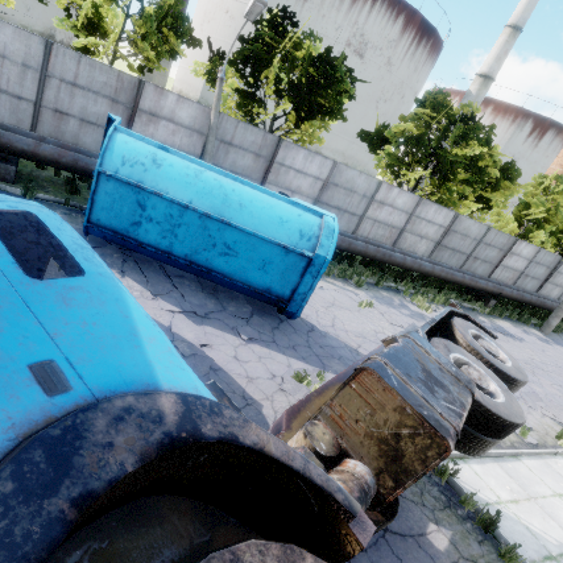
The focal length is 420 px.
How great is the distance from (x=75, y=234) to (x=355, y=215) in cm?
1933

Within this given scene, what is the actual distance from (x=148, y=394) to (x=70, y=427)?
0.38 m

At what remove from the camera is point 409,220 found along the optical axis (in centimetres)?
2275

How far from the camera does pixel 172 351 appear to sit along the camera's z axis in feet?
7.28

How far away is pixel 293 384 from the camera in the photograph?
27.5 feet

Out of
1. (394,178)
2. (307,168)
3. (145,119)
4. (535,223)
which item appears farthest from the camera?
(535,223)

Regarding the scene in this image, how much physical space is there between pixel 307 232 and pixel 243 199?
1.67 metres

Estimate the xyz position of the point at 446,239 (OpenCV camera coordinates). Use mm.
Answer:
(8967, -2259, 24584)

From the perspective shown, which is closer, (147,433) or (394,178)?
(147,433)

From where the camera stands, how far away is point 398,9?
81827 mm

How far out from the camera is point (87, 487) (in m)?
1.32

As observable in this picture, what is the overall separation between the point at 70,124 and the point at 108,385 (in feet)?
48.5

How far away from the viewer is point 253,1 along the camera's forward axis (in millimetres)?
13941

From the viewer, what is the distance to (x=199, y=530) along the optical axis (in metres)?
1.98

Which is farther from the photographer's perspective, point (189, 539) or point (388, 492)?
point (388, 492)

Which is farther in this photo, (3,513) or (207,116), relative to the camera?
(207,116)

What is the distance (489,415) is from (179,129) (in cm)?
1435

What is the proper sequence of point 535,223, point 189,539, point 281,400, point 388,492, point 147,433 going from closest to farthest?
point 147,433 → point 189,539 → point 388,492 → point 281,400 → point 535,223

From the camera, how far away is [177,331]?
8.20 m

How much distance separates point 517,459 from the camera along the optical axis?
9795 millimetres

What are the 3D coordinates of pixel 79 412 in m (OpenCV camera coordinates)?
(-0.77, 0.50, 1.52)

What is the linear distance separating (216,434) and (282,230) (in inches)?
321

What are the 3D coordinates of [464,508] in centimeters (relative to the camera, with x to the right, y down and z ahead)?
(307, 387, 734)
